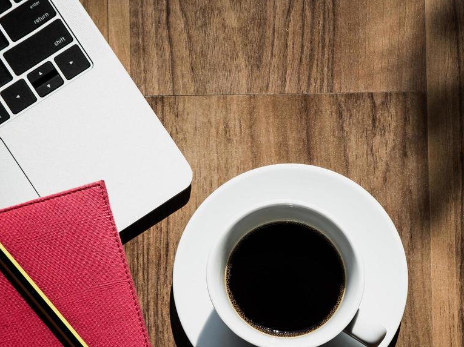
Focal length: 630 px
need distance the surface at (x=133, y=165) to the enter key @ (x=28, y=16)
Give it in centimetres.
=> 10.9 centimetres
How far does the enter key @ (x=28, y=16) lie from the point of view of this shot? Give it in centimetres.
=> 38.3 centimetres
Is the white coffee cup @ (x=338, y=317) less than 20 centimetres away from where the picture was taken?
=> No
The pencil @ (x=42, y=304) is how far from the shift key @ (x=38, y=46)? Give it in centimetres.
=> 15.5 centimetres
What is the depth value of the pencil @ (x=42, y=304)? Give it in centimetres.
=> 36.5 centimetres
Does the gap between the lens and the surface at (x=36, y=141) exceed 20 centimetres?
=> Yes
